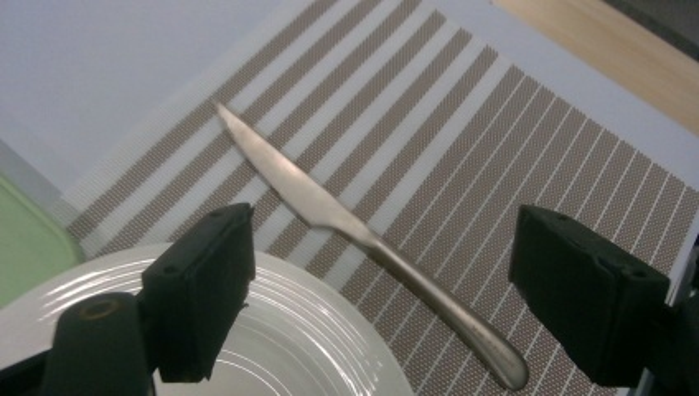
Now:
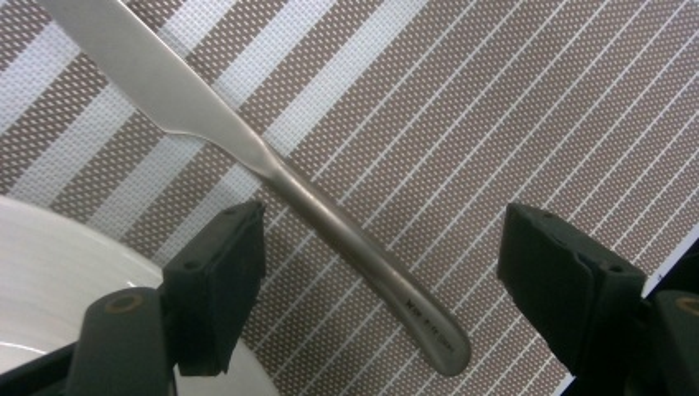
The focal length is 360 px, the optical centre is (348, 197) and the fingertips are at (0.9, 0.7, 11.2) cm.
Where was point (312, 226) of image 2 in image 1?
[400, 280]
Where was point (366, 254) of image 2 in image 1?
[436, 296]
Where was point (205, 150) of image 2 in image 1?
[333, 237]
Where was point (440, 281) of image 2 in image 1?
[493, 316]
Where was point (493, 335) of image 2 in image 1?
[543, 359]
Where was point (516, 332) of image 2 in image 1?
[561, 356]
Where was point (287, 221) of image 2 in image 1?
[384, 278]
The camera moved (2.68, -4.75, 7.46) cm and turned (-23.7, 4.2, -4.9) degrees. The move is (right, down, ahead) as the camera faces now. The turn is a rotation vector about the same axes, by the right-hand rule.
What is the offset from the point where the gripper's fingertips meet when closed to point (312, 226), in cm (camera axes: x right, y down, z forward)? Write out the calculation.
Match in image 1: (400, 280)
Lens distortion: small
Corrected for the turn = (400, 280) rotated by (23.7, -4.2, 4.9) degrees = (372, 132)
Disparity in y = 132 - 226 = -94 px
Pixels from centre = 132 - 197 = -65 px
Depth = (focal length * move down - pixels from centre * move ahead) / disparity = (360 * (-4.75) - (-65) * 7.46) / (-94) = (-1710 - (-484.9)) / (-94) = -1225.1 / (-94) = 13.0 cm
Right of the camera = (x - centre x) * depth / focal length = (312 - 348) * 13.0 / 360 = -1.3 cm
Down from the camera = (y - centre y) * depth / focal length = (226 - 197) * 13.0 / 360 = 1.0 cm
From the fingertips = (right, down, depth) - fingertips = (-1.3, 1.0, 13.0) - (0.9, 0.7, 11.2) = (-2.2, 0.3, 1.8) cm
Would closing now pinch that exact spot? no
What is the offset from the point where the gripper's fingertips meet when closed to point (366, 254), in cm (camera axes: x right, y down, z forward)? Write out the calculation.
Match in image 1: (436, 296)
Lens distortion: small
Corrected for the turn = (436, 296) rotated by (23.7, -4.2, 4.9) degrees = (404, 150)
Disparity in y = 150 - 254 = -104 px
Pixels from centre = 150 - 197 = -47 px
Depth = (focal length * move down - pixels from centre * move ahead) / disparity = (360 * (-4.75) - (-47) * 7.46) / (-104) = (-1710 - (-350.62)) / (-104) = -1359.38 / (-104) = 13.1 cm
Right of the camera = (x - centre x) * depth / focal length = (366 - 348) * 13.1 / 360 = 0.7 cm
Down from the camera = (y - centre y) * depth / focal length = (254 - 197) * 13.1 / 360 = 2.1 cm
From the fingertips = (right, down, depth) - fingertips = (0.7, 2.1, 13.1) - (0.9, 0.7, 11.2) = (-0.2, 1.4, 1.9) cm
Would closing now pinch that exact spot? no
